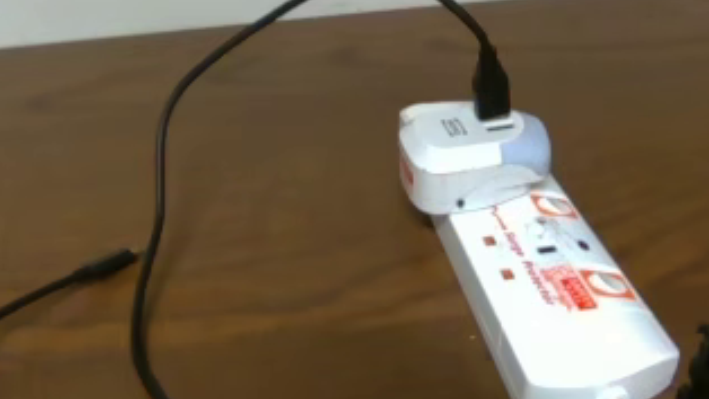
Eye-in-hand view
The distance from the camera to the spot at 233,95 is 0.494 m.
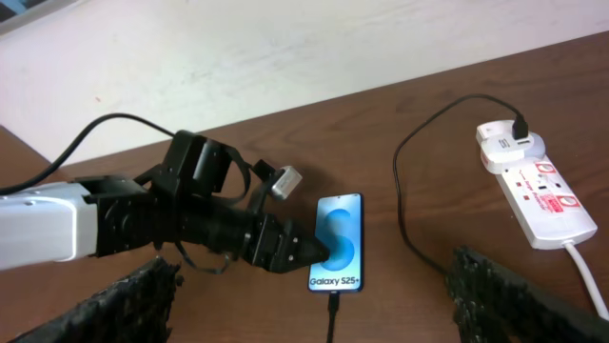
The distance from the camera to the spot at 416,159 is 0.509 m.
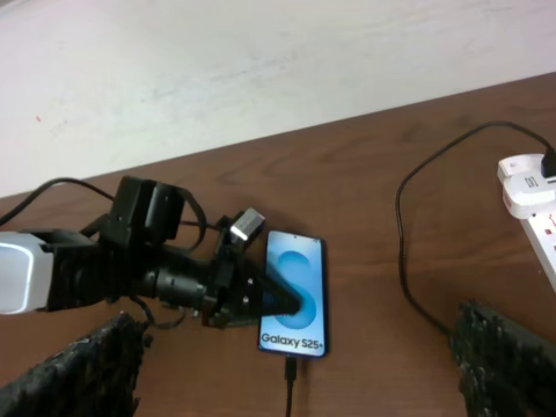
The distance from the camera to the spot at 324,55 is 0.604 m.
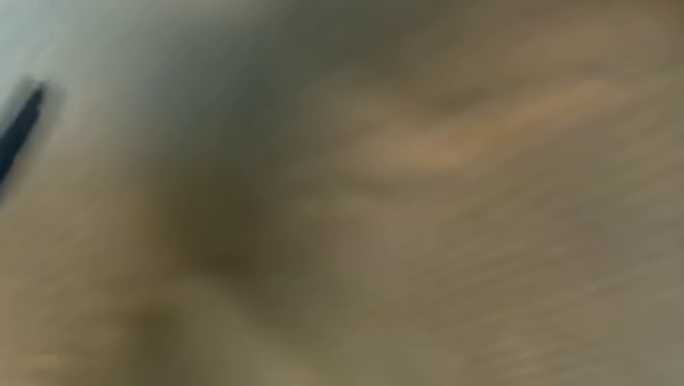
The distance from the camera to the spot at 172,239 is 0.362 m.
